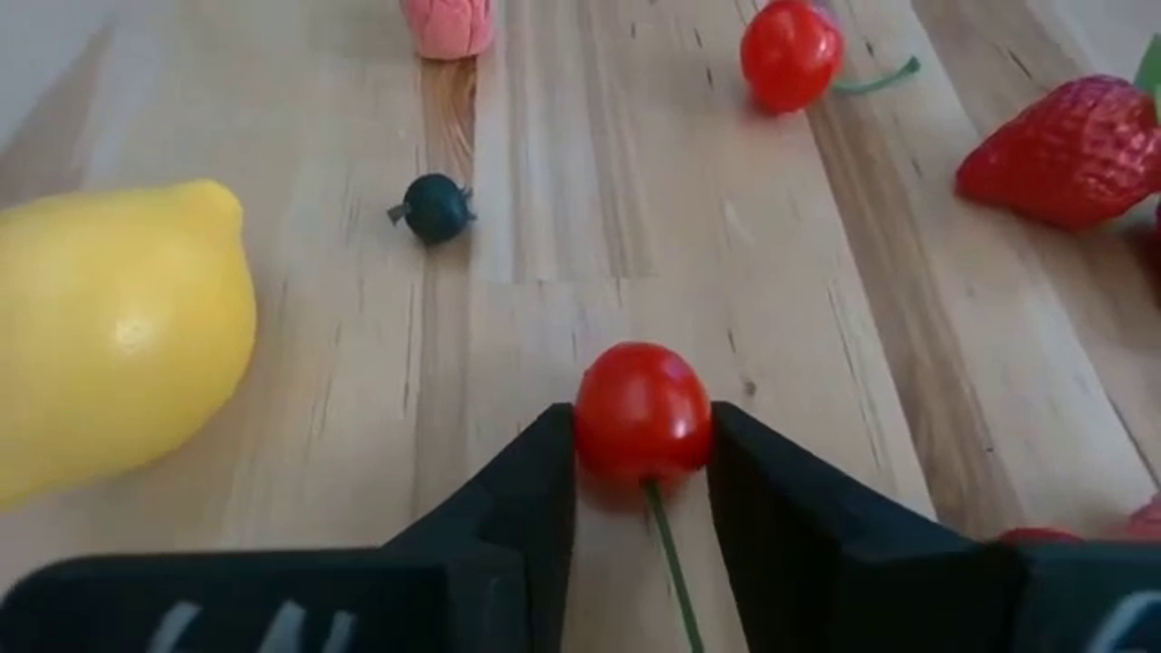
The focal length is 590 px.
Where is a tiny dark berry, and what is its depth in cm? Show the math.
Position in the image: (432, 205)
Opposite edges: (408, 186), (460, 231)
Size in the image = sqrt((460 - 408)**2 + (231 - 186)**2) = 69 px
True size ~ 1.5 cm
Distance = focal length * true size / size in the image = 590 * 1.5 / 69 = 12.8 cm
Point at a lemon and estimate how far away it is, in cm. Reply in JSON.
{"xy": [111, 336], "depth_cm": 8.7}
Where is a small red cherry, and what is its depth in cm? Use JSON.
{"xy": [643, 409], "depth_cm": 9.8}
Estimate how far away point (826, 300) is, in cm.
13.0
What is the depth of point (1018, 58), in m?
0.17
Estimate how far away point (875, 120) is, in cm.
15.6
